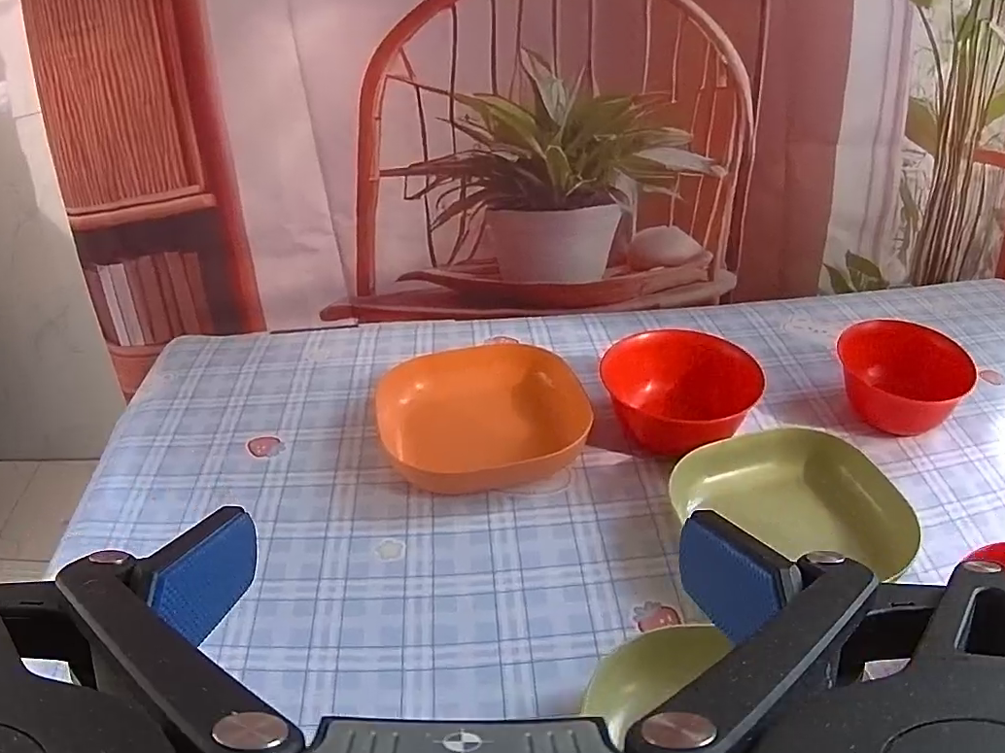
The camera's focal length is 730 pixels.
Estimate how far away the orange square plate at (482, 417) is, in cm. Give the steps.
True size ≈ 15.1 cm
Opposite edges: (376, 437), (588, 398)
Apparent size = sqrt((588 - 376)^2 + (437 - 398)^2) = 216 px
Depth = focal length * true size / apparent size = 730 * 15.1 / 216 = 51.0 cm
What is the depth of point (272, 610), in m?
0.394
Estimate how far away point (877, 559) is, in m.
0.374
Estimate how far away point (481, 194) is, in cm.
72.5
